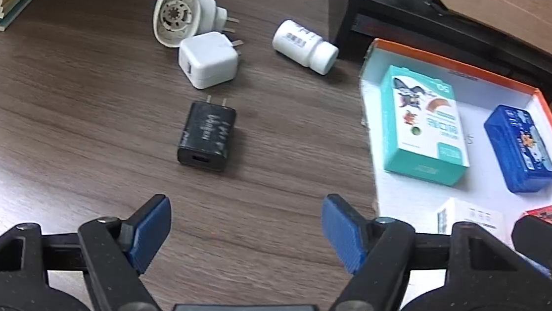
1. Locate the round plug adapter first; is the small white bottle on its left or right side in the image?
right
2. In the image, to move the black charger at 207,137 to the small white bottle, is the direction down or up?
up
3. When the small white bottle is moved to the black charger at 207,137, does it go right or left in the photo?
left
